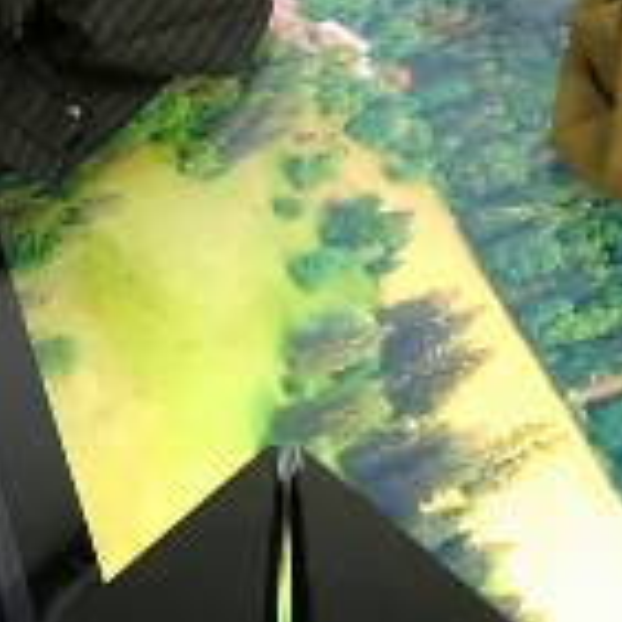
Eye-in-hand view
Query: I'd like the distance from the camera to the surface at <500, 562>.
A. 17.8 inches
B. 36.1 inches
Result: A
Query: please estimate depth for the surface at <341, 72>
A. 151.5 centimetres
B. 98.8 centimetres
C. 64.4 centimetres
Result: C
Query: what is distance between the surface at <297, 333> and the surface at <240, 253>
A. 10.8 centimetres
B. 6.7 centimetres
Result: B
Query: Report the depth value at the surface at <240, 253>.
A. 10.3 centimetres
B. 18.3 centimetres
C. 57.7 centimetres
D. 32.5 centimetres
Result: C
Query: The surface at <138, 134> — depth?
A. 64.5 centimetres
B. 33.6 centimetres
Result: A
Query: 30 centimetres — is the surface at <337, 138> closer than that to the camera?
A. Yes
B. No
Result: B
